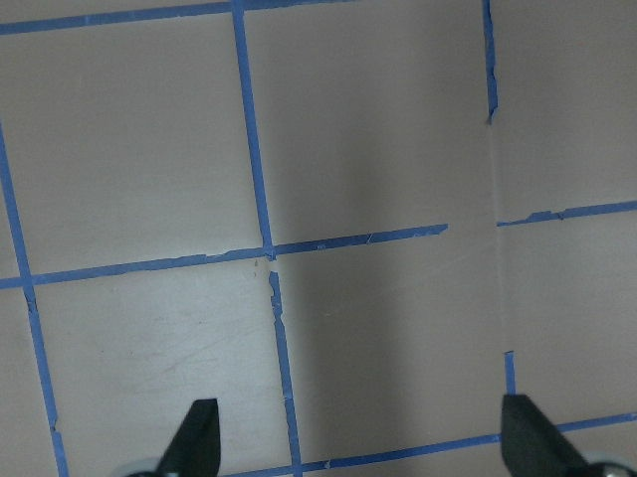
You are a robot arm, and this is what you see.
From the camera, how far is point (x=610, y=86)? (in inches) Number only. 18.7
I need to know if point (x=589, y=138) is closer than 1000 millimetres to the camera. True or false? True
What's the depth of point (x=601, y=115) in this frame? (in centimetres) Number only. 47.8
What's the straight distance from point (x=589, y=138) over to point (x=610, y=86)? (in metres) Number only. 0.056
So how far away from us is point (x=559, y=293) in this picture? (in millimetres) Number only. 496
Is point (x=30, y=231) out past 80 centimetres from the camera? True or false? False
